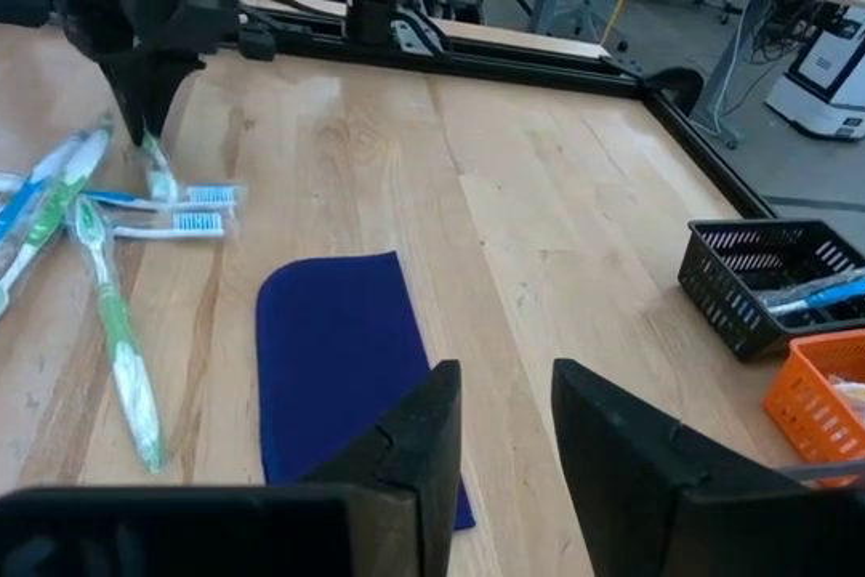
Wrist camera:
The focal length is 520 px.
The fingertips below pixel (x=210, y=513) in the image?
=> No.
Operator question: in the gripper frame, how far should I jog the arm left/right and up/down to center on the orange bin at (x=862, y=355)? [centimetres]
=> You'd move 26.8 cm right and 10.8 cm down.
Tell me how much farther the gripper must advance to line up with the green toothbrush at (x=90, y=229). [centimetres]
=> I'd say 22.6 cm.
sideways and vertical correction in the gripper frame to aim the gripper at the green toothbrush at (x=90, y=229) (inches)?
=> Go 9.6 in left and 0.9 in down.
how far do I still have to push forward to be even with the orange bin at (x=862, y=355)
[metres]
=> About 0.219 m, forward only.
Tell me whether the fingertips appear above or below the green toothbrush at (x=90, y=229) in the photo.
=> In the photo, the fingertips are below the green toothbrush at (x=90, y=229).
